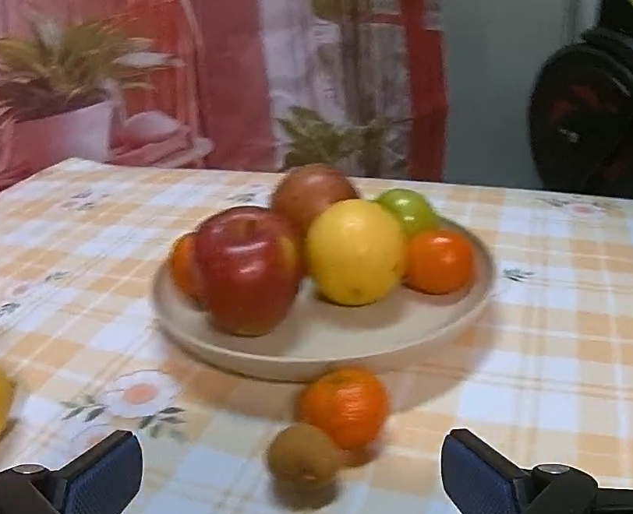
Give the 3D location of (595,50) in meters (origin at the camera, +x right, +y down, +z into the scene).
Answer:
(0.651, -0.492, 1.192)

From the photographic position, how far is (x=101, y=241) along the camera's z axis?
1.498 feet

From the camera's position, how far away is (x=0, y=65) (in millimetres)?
651

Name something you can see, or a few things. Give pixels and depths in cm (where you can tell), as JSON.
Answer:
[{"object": "loose mandarin", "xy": [344, 406], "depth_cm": 22.4}, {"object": "red apple", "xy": [247, 268], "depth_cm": 28.0}, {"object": "russet apple", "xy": [316, 194], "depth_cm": 35.7}, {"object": "plate", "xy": [320, 353]}, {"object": "green fruit", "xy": [409, 209], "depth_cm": 34.7}]

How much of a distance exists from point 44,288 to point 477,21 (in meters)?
1.38

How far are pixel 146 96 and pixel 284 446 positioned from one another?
0.69 metres

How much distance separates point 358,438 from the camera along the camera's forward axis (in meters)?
0.22

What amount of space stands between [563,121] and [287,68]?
812mm

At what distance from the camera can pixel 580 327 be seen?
296 millimetres

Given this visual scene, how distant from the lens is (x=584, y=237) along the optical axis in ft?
1.31

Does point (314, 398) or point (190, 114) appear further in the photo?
point (190, 114)

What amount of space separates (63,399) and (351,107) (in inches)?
32.04

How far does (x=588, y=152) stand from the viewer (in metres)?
1.30

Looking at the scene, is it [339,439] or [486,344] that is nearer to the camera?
[339,439]

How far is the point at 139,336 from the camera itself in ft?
1.06

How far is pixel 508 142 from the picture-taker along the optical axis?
1.58 metres

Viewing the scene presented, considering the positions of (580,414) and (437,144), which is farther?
(437,144)

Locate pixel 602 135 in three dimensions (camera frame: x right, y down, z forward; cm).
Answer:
(67.1, -29.5, 123.1)
